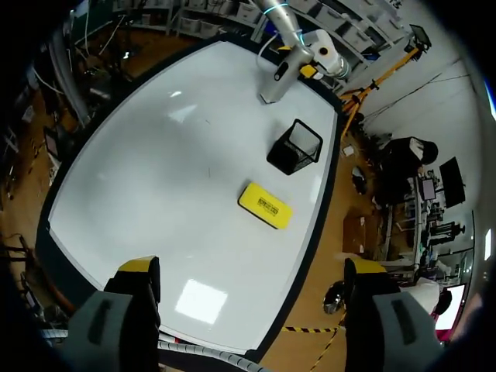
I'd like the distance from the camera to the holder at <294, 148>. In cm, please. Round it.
30cm
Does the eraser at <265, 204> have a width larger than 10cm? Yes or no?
no
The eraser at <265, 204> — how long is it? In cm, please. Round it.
11cm
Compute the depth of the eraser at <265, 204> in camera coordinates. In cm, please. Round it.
32cm
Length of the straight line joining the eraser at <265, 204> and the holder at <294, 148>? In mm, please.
124mm
